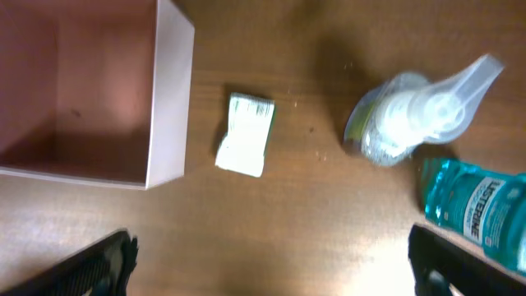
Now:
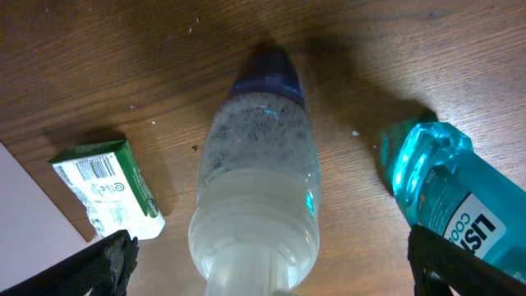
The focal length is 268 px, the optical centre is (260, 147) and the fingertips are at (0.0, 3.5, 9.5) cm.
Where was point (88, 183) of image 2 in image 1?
[247, 115]
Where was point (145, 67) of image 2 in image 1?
[310, 74]
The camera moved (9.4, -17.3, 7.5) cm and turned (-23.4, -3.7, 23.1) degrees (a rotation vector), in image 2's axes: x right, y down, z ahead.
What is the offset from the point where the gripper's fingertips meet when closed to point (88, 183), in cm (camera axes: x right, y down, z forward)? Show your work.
Match in image 1: (247, 115)
Lens distortion: small
Without the rotation = (247, 115) rotated by (23.4, 3.7, -23.1) degrees = (226, 0)
Parallax in y = 0 - 183 = -183 px
Pixels from centre = 0 - 147 = -147 px
Depth = (focal length × move down - pixels from centre × move ahead) / parallax = (268 × (-17.3) - (-147) × 7.5) / (-183) = (-4636.4 - (-1102.5)) / (-183) = -3533.9 / (-183) = 19.3 cm
Right of the camera ≈ -12.6 cm
Down from the camera ≈ 2.7 cm
Offset = (right, down, depth) - fingertips = (-12.6, 2.7, 19.3) - (0.0, 3.5, 9.5) = (-12.6, -0.8, 9.8) cm
Between the fingers? no
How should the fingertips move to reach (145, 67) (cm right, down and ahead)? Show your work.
Match in image 1: (310, 74)
Lens distortion: small
Without the rotation = (310, 74) rotated by (23.4, 3.7, -23.1) degrees = (275, -90)
Parallax in y = -90 - 67 = -157 px
Pixels from centre = -90 - 147 = -237 px
Depth = (focal length × move down - pixels from centre × move ahead) / parallax = (268 × (-17.3) - (-237) × 7.5) / (-157) = (-4636.4 - (-1777.5)) / (-157) = -2858.9 / (-157) = 18.2 cm
Right of the camera = (x - centre x) × depth / focal length = (145 - 260) × 18.2 / 268 = -7.8 cm
Down from the camera = (y - centre y) × depth / focal length = (67 - 147) × 18.2 / 268 = -5.4 cm
Offset = (right, down, depth) - fingertips = (-7.8, -5.4, 18.2) - (0.0, 3.5, 9.5) = (-7.8, -8.9, 8.7) cm
Between the fingers? no
